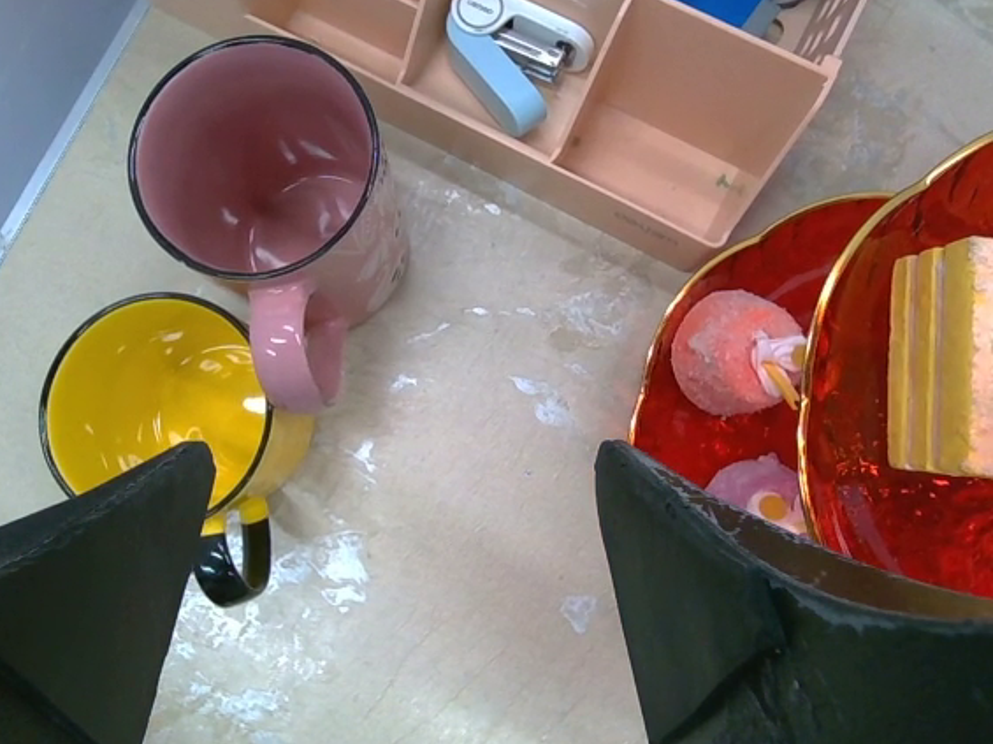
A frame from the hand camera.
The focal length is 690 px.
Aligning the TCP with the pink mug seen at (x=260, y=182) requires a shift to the left.
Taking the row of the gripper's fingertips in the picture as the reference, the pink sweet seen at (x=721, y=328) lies above it.
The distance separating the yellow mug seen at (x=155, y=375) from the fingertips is 20.4 cm.
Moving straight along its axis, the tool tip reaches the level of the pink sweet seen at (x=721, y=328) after 11.7 cm.
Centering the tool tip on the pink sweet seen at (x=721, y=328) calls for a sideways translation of 12.9 cm right.
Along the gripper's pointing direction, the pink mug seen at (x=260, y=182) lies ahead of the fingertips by 18.5 cm.
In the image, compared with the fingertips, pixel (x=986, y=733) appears lower.
